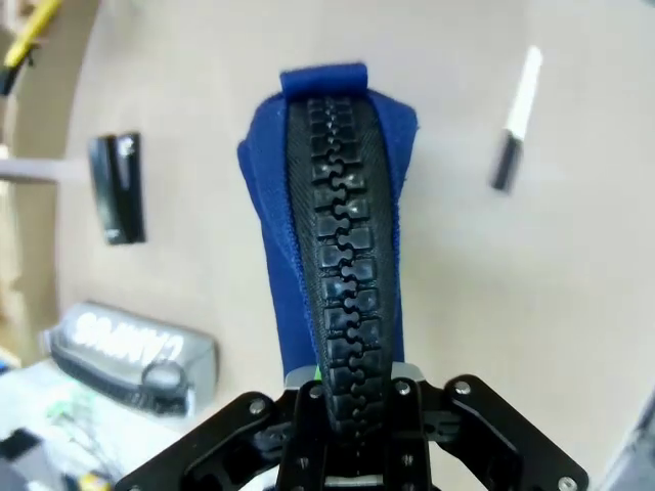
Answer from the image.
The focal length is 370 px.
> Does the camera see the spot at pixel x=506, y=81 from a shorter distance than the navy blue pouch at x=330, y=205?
Nope.
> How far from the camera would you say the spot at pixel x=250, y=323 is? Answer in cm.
35.0
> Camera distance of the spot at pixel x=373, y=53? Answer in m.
0.289
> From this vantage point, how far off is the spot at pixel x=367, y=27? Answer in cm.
28.6
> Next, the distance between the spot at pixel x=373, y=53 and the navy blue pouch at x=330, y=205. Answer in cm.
25.6
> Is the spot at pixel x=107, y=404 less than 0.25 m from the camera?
Nope.
